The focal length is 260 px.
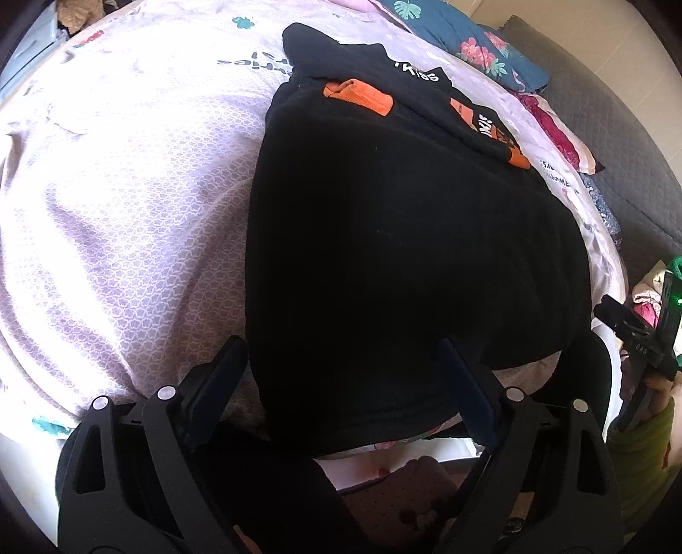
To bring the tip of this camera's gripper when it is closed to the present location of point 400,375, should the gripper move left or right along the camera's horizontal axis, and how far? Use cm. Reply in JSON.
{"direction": "right", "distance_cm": 2.8}

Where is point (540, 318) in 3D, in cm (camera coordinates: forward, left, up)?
(17.3, -17.0, -4.1)

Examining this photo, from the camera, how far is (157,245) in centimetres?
9.5

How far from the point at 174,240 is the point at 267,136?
6.9 cm

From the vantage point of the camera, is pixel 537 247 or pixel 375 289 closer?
pixel 375 289

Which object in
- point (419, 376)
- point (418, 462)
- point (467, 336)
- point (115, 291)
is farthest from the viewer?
point (418, 462)

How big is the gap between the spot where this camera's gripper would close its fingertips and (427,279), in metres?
0.06

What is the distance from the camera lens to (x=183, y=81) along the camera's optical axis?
151 millimetres

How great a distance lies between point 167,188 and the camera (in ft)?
0.35

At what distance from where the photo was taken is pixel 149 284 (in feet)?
0.29

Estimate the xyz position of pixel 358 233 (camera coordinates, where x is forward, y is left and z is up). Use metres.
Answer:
(0.129, -0.009, 0.019)

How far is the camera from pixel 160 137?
11.5 centimetres

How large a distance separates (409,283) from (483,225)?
9.7 centimetres

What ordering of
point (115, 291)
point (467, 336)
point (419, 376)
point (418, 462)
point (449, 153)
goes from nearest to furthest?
point (115, 291), point (419, 376), point (467, 336), point (449, 153), point (418, 462)

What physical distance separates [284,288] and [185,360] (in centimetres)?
5.2

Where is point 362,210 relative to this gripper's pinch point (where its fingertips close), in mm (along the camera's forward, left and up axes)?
(3, -12, 66)

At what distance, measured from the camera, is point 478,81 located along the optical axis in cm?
50.6

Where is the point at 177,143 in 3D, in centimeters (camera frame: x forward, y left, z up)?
(11.8, 9.5, 7.5)

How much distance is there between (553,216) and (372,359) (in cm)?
30.5

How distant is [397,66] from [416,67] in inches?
4.56

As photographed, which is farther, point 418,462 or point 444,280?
point 418,462

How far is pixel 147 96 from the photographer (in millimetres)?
130

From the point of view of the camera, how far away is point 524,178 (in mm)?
267

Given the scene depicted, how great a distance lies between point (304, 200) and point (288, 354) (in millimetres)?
70

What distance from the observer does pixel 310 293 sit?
0.11 m

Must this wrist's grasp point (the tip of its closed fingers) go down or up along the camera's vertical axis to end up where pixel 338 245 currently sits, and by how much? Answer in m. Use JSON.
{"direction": "up", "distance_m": 0.047}

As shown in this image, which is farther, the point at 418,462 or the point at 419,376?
the point at 418,462
